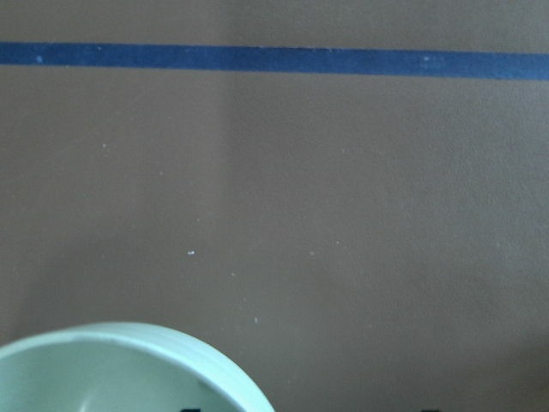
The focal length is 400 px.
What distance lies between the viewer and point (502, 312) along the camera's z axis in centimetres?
16.0

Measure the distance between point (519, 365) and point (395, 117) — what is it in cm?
11.2

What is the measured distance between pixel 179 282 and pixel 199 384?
42 mm

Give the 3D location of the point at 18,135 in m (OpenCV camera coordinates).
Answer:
(-0.115, -0.031, 0.177)

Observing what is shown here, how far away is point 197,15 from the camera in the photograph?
0.546ft

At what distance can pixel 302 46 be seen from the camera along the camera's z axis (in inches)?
6.41

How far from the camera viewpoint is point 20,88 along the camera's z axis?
176 millimetres

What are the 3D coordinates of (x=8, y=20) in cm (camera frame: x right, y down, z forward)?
(-11.9, -8.2, 17.5)

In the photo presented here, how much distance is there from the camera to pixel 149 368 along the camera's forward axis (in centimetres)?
16.6

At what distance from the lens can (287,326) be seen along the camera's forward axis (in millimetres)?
168

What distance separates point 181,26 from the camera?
16.7 centimetres

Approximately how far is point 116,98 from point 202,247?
0.245 feet

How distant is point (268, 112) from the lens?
0.17m

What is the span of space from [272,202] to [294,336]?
0.06 m

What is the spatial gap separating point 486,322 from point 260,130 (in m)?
0.12

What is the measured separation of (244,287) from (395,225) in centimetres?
6.8

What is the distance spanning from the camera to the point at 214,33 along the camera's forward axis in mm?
166

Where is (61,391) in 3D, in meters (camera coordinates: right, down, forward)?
(-0.088, 0.077, 0.162)
